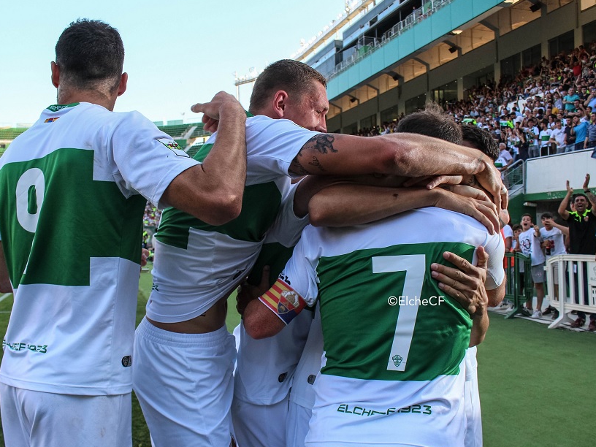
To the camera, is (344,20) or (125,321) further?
(344,20)

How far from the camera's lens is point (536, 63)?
957 inches

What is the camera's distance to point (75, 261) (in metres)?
1.84

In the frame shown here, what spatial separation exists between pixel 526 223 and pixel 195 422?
33.3 feet

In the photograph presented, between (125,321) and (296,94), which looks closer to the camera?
(125,321)

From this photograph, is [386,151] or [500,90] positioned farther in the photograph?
[500,90]

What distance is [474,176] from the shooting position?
2197mm

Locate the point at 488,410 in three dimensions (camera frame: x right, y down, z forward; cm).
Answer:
(170, 167, 509)

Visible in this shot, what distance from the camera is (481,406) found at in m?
5.17

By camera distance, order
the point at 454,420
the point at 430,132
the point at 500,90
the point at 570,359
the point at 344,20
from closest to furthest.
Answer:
1. the point at 454,420
2. the point at 430,132
3. the point at 570,359
4. the point at 500,90
5. the point at 344,20

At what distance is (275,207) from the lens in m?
2.33

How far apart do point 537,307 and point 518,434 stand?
6199 mm

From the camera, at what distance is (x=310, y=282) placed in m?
2.06

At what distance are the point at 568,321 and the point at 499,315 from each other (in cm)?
130

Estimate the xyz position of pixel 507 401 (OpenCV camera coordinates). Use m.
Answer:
(1.96, 1.66, 5.35)

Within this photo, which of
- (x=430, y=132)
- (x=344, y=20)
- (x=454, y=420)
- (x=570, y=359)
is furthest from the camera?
(x=344, y=20)

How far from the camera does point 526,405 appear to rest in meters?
5.22

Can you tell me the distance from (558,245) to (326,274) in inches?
397

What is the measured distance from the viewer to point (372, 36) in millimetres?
36630

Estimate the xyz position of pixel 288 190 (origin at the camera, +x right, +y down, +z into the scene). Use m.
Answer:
(-0.04, -0.13, 2.31)

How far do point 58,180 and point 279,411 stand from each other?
1.31 m

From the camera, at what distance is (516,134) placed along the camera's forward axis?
18697 mm

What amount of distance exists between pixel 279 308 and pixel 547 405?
4.11 metres
